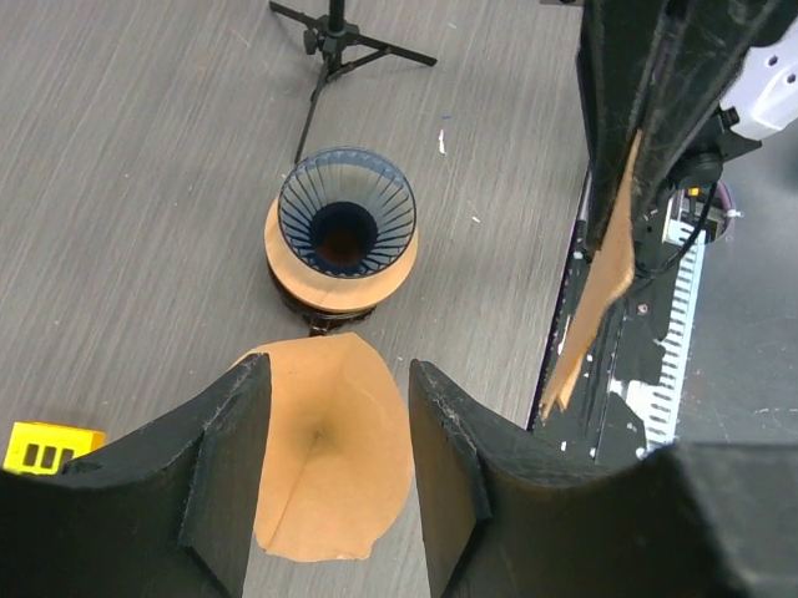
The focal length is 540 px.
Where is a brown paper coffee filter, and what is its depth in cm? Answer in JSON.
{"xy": [337, 467], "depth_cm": 31.4}
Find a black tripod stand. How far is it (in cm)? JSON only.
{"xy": [329, 36], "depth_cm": 49.2}
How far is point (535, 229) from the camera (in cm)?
53.6
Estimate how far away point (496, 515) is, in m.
0.064
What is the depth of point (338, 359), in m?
0.292
